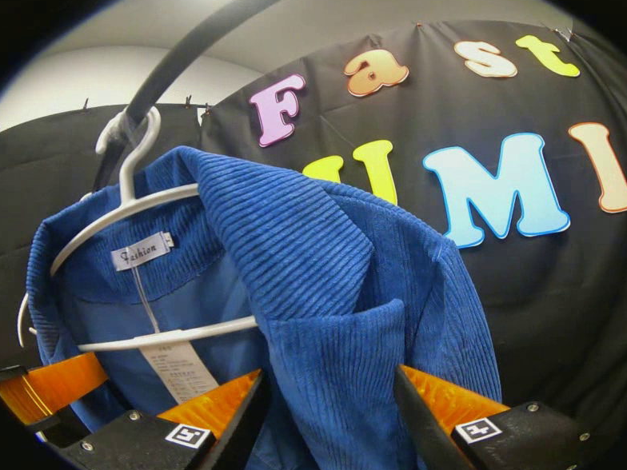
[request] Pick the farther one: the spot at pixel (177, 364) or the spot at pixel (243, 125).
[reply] spot at pixel (243, 125)
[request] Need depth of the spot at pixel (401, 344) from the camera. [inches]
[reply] 5
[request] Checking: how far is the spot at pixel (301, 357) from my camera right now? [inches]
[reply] 4
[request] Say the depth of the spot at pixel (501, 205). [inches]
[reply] 21
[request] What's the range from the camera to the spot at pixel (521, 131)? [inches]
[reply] 19
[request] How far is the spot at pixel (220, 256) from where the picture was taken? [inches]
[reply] 6
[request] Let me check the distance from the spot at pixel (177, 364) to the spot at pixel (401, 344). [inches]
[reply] 6
